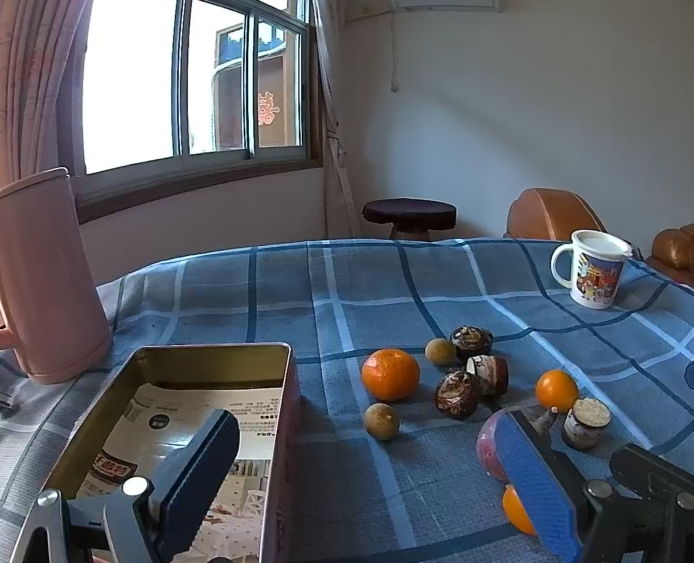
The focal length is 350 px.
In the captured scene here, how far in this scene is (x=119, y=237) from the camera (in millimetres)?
1063

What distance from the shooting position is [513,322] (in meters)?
0.384

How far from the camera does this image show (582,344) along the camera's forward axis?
0.335 m

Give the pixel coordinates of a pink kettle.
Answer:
(28, 278)

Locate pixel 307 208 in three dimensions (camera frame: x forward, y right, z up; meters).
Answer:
(2.363, -0.274, 0.500)

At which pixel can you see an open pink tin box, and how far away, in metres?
[179, 437], 0.231 metres

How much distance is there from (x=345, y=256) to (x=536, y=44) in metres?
2.568

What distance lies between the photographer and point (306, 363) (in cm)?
33.1

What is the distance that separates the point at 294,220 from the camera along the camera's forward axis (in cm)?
224.1

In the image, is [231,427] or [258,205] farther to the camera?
[258,205]

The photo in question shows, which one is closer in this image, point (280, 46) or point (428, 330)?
point (428, 330)

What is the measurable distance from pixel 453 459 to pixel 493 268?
1.127 ft

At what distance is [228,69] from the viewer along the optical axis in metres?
1.566

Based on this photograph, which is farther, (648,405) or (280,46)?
(280,46)

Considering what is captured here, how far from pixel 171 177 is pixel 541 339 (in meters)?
1.432

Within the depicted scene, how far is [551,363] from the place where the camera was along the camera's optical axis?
0.303 metres

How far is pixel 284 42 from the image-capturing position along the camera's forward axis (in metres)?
1.974

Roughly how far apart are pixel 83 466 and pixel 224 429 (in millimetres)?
179

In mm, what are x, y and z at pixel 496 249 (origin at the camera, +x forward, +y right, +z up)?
(505, 229, 53)
